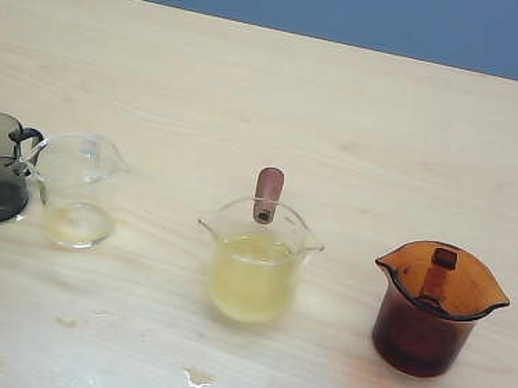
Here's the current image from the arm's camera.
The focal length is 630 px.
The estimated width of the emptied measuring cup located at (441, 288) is 7.9 cm.
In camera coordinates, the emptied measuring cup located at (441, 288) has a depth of 38.1 cm.
